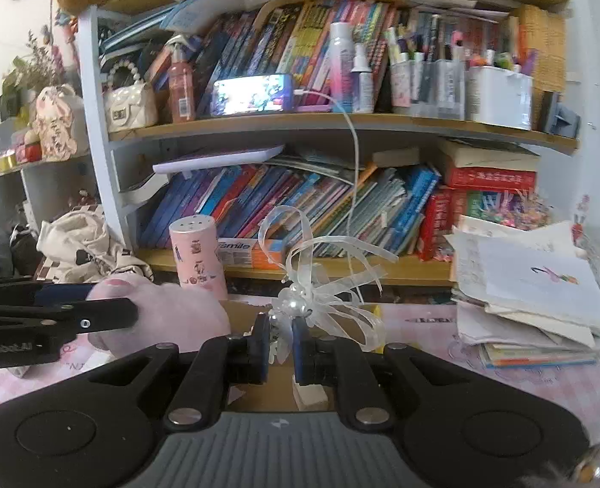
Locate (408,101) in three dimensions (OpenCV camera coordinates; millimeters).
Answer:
(170, -218, 435)

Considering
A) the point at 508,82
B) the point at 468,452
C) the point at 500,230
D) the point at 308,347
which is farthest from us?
the point at 500,230

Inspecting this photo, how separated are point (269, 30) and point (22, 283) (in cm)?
55.5

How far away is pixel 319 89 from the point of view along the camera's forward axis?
520mm

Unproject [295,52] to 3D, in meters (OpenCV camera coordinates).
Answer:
(-0.002, -0.342, 0.498)

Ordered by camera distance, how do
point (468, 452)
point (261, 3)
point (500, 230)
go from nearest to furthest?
point (468, 452) < point (261, 3) < point (500, 230)

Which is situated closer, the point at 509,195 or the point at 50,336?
the point at 50,336

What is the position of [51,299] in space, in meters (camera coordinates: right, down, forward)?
(-0.167, 0.038, 0.165)

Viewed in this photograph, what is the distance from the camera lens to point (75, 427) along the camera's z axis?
4.2 cm

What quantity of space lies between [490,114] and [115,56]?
0.679 metres

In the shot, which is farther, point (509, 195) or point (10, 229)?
point (10, 229)

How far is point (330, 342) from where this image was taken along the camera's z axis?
0.313 feet

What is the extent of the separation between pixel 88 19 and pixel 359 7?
52.3 centimetres

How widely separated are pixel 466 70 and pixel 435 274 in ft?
1.254

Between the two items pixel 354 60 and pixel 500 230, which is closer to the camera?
pixel 354 60

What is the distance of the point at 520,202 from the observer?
0.534 meters

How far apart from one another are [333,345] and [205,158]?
479 millimetres

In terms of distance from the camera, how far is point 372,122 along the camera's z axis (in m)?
0.473

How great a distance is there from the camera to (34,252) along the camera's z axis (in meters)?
0.581

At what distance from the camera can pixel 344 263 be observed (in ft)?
2.086

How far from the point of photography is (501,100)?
0.401m

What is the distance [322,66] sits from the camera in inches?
19.77

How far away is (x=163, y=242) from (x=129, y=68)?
406 millimetres
